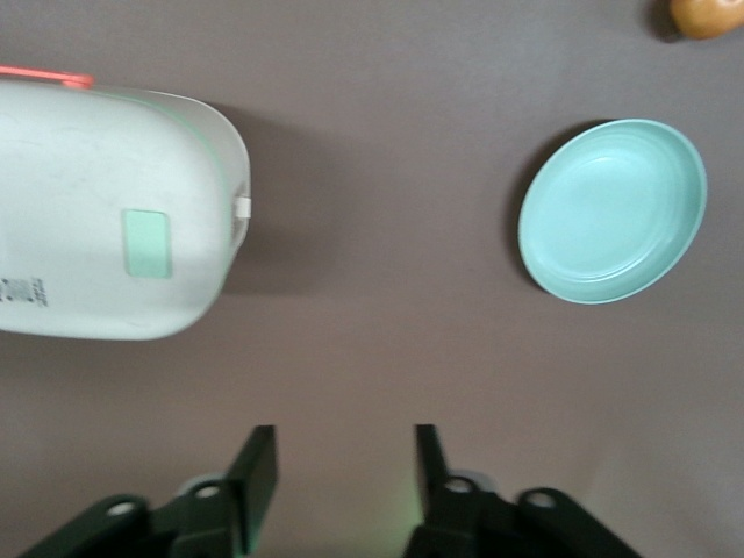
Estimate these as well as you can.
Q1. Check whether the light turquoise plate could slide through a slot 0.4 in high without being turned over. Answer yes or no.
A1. no

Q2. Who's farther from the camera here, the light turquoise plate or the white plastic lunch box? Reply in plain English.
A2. I think the light turquoise plate.

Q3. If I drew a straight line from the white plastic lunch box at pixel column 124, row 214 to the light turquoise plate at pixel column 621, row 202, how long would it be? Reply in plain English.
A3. The distance is about 18.3 in.

